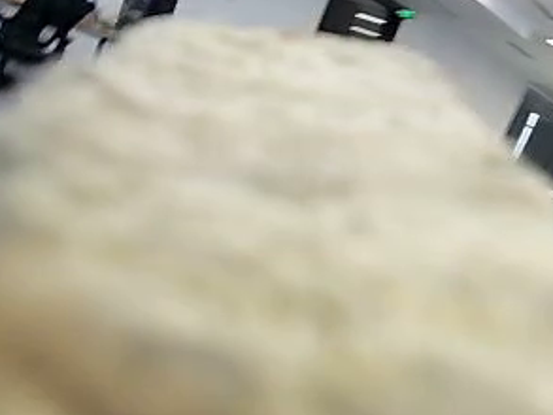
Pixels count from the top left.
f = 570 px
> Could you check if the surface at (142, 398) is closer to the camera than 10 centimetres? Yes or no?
Yes.
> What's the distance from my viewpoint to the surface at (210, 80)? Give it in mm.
72 millimetres.
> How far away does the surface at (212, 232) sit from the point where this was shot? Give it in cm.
5.7 centimetres.
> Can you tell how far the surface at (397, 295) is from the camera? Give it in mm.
55 millimetres.
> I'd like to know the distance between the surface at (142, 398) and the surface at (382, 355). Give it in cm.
2.2 centimetres.
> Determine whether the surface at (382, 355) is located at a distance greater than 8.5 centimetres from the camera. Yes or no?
No.
